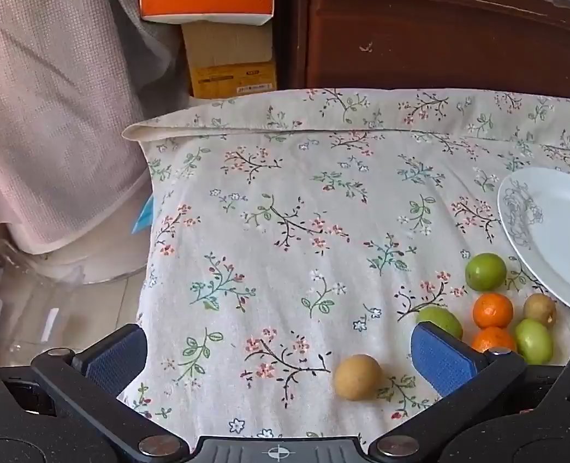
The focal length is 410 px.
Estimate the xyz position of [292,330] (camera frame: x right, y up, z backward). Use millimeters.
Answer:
(5, -66, -268)

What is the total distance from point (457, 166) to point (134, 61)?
0.418 meters

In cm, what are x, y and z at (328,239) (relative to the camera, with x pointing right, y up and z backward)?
(3.5, -0.6, -32.1)

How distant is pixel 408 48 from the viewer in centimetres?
40.4

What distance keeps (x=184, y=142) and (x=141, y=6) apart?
199mm

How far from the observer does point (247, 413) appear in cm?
22.6

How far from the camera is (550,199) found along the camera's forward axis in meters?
0.356

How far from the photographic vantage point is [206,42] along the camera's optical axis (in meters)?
0.505

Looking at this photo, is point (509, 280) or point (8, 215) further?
point (8, 215)

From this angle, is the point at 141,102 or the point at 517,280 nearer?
the point at 517,280

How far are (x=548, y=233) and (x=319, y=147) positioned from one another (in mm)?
243

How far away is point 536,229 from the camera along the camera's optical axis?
1.070 ft

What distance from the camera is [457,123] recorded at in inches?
16.84

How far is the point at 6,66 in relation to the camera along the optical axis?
0.376 m

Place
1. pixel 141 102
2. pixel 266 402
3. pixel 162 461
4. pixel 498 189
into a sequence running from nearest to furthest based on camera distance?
1. pixel 162 461
2. pixel 266 402
3. pixel 498 189
4. pixel 141 102

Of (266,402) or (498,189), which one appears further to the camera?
(498,189)

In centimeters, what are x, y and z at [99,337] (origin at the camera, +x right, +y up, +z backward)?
(-29.5, -16.9, -58.5)

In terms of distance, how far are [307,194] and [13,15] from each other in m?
0.394

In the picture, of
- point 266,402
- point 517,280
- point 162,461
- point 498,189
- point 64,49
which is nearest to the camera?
point 162,461

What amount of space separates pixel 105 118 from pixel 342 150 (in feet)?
1.020

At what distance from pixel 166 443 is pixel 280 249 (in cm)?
25.5

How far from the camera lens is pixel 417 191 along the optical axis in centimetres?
35.6

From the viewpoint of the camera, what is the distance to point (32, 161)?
0.467 meters
